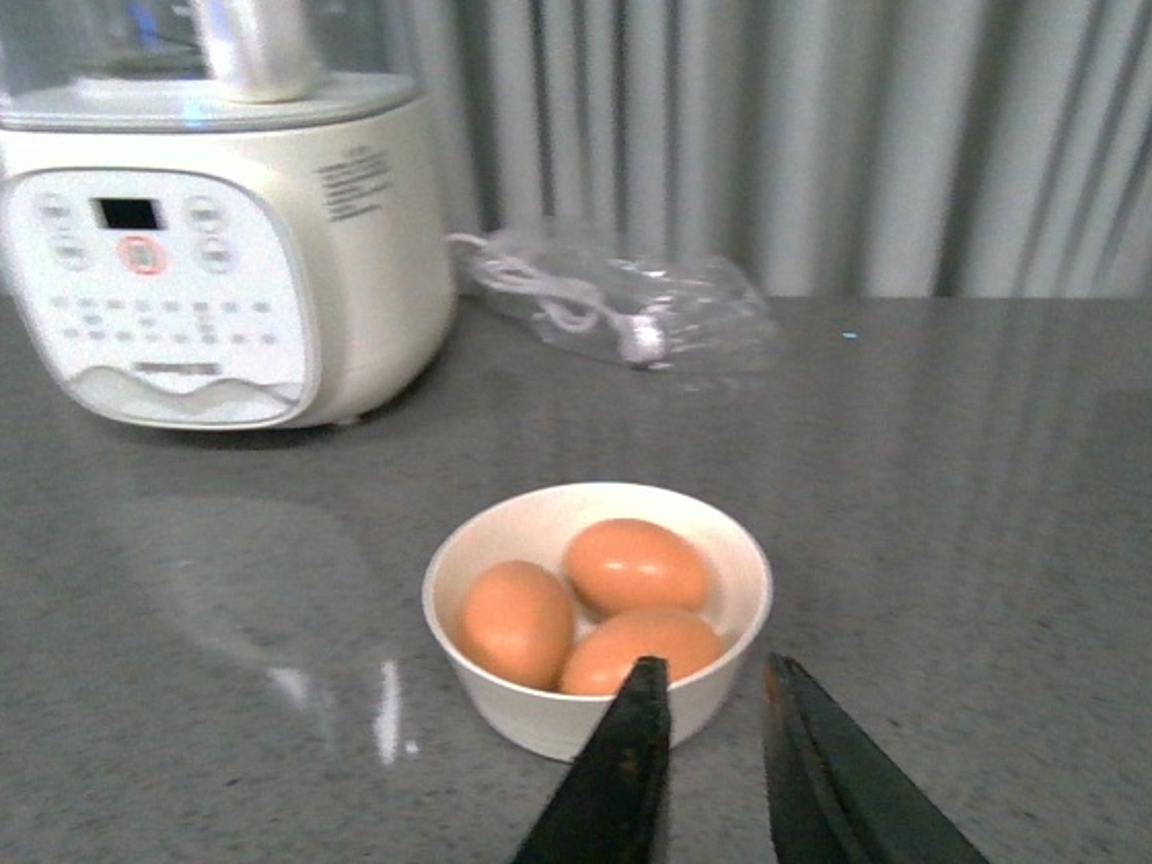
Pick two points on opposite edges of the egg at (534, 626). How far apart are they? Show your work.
Real size ≈ 4.1 cm
Endpoints: (463, 600), (573, 641)
Apparent size = sqrt((573 - 463)^2 + (641 - 600)^2) = 117 px
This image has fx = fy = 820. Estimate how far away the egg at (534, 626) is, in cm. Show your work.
Depth = focal length * real size / apparent size = 820 * 4.1 / 117 = 28.7 cm
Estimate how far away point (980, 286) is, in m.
0.688
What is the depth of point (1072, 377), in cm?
54.4
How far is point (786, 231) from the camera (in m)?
0.664
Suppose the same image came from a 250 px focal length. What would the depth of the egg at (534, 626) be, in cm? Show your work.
Depth = focal length * real size / apparent size = 250 * 4.1 / 117 = 8.8 cm
